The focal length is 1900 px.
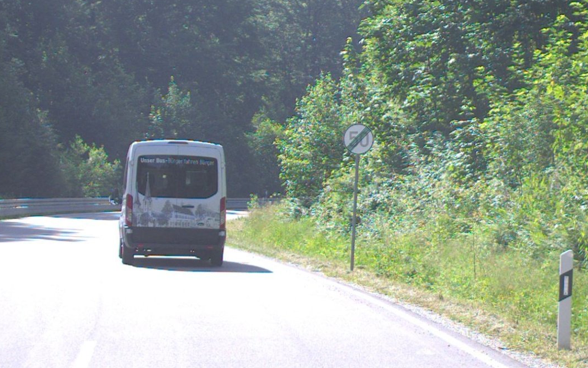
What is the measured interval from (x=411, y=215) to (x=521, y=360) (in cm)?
2872

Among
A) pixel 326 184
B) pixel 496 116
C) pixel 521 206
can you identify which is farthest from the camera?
pixel 326 184

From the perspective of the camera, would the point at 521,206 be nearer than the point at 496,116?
Yes

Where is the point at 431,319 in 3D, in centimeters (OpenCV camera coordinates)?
(160, 158, 2216)

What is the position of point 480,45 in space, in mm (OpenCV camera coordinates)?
(5122, -3782, 52192)

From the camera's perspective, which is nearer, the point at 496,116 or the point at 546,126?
the point at 546,126

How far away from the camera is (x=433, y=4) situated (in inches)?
2027

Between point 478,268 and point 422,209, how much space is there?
14617 millimetres

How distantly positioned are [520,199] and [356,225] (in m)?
14.0

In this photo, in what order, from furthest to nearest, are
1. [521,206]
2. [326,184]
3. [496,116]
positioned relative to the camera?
[326,184]
[496,116]
[521,206]

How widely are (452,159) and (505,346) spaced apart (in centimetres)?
2836

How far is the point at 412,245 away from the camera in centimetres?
4005

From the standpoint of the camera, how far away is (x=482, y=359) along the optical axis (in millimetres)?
17127

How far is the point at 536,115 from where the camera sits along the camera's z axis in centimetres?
4032

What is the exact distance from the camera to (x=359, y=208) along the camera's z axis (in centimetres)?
5723

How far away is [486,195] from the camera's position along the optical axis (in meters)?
39.7

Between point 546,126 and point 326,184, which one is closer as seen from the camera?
point 546,126

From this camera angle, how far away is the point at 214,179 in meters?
36.4

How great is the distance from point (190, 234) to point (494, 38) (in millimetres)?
12827

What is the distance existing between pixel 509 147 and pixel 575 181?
9.34 m

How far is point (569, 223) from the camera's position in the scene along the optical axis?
89.4ft

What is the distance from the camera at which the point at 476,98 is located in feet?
159

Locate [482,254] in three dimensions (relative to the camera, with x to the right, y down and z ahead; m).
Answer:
(3.38, 1.26, 34.05)
